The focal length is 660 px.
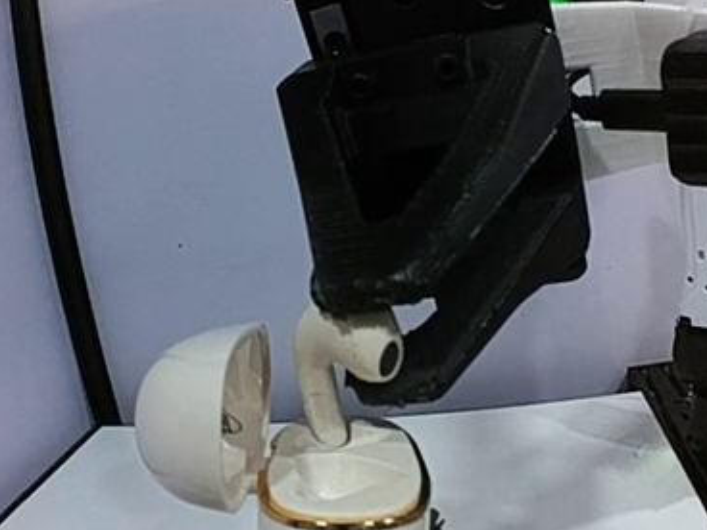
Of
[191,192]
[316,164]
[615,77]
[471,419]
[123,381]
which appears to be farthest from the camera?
[123,381]

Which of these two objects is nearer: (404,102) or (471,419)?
(404,102)

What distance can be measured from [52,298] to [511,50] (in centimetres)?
82.6

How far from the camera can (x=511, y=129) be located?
119 mm

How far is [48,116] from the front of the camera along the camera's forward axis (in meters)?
0.793

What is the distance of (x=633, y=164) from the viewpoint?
0.572ft

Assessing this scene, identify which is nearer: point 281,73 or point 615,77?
point 615,77

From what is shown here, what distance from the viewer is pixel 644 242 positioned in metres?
0.742

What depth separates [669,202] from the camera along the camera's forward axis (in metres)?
0.723

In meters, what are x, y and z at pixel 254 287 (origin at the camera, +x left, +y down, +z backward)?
(0.125, 0.028, -0.825)

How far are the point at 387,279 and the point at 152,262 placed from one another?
78.4 centimetres

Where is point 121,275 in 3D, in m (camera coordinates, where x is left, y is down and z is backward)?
(0.310, 0.016, -0.848)

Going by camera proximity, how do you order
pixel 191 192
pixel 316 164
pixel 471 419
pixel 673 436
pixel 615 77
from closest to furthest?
pixel 316 164 < pixel 615 77 < pixel 673 436 < pixel 471 419 < pixel 191 192

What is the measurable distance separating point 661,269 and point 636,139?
2.134 feet

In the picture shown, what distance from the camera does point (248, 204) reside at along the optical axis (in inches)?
31.36

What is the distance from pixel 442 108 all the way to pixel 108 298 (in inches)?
31.82

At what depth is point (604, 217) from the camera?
74.1cm

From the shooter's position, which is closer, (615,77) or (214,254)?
(615,77)

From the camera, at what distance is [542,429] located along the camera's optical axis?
2.239 ft

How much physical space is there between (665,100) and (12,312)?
0.778m

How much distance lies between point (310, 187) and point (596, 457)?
1.902 feet

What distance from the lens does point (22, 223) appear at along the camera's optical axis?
76.6 centimetres

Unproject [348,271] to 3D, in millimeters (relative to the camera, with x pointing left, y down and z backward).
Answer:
(1, 1, -103)
